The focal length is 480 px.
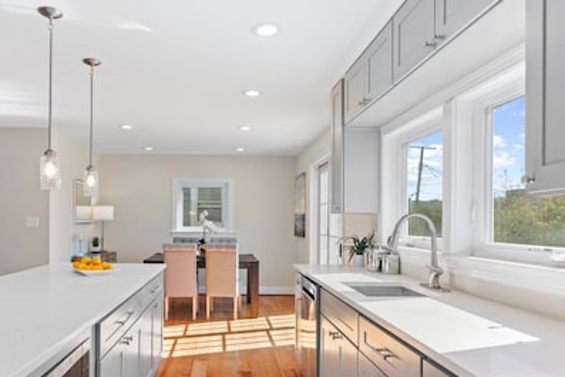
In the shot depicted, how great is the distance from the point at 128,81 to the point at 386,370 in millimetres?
3075

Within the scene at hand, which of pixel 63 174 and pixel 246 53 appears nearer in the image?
pixel 246 53

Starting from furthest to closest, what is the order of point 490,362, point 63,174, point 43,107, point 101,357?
point 63,174
point 43,107
point 101,357
point 490,362

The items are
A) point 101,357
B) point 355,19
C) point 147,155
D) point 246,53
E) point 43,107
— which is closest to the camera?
point 101,357

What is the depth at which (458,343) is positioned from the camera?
1426 millimetres

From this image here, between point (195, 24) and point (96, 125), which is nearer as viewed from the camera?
point (195, 24)

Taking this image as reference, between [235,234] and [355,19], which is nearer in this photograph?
[355,19]

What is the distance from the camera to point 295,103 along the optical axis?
4.65 metres

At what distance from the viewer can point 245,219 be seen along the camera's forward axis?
803cm

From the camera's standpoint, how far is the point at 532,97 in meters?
1.47

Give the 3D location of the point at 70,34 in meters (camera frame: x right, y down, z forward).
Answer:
(-1.29, -0.93, 2.87)

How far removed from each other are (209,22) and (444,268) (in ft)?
6.23

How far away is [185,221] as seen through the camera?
797cm

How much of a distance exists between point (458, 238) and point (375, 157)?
128 centimetres

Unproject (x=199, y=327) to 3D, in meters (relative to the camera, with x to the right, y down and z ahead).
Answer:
(-0.95, 1.59, 5.31)

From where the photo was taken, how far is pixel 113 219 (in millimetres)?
7694

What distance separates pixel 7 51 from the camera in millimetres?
3123

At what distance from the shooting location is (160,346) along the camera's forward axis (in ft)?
11.9

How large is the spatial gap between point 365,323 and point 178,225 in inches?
246

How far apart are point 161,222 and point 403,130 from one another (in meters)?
5.26

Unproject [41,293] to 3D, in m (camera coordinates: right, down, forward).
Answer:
(-1.16, 0.51, 2.19)

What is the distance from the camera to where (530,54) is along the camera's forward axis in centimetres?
148

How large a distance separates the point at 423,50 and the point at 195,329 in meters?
4.04
